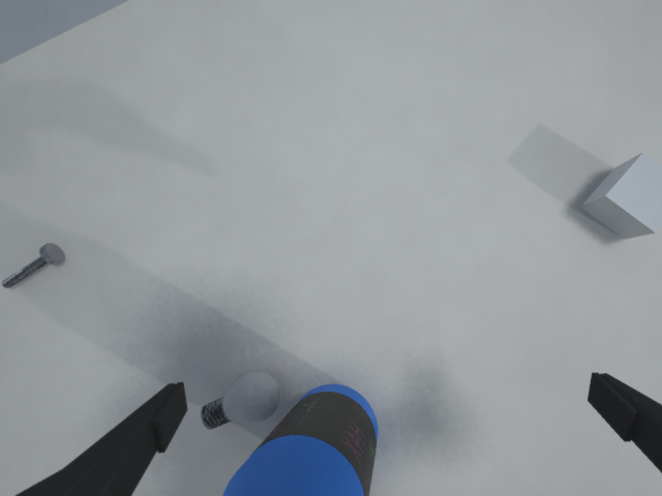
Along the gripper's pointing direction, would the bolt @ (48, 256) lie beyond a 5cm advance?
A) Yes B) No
A
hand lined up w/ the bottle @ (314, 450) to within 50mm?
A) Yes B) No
A
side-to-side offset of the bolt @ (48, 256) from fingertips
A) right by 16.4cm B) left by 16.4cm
B
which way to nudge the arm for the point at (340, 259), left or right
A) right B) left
B
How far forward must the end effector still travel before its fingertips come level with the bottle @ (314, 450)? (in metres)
0.013m
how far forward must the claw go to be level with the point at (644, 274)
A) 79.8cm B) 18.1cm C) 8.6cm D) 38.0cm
C
